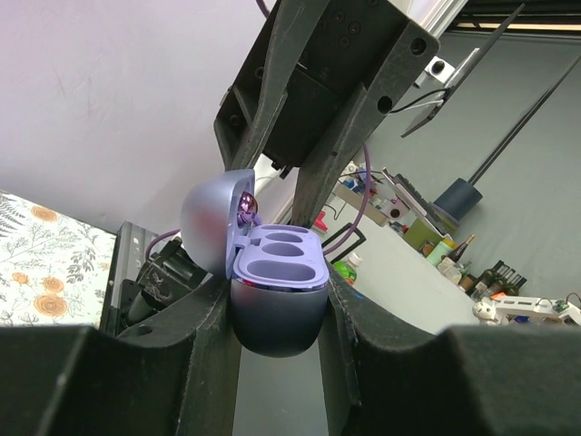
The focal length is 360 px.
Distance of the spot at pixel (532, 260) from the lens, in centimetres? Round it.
219 centimetres
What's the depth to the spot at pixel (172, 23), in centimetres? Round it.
59 centimetres
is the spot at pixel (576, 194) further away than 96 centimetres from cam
Yes
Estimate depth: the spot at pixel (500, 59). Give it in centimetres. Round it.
305 centimetres
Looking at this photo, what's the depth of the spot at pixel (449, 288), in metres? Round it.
2.26 metres
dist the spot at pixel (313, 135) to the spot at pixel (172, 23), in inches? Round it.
20 inches
